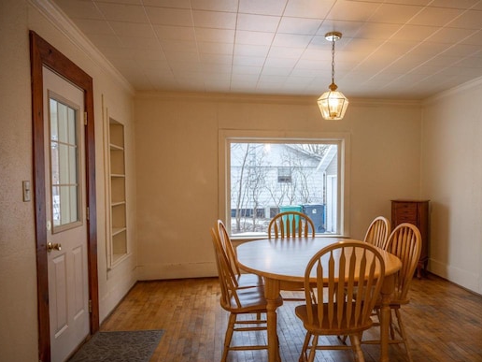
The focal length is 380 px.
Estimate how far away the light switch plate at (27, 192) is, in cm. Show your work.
Edge pixels: (26, 180), (27, 202)
Real size ≈ 12.1 cm
Size in pixels = sqrt((27 - 26)^2 + (202 - 180)^2) = 22 px
Distance from the camera = focal length * real size / size in pixels = 380 * 12.1 / 22 = 209.0 cm
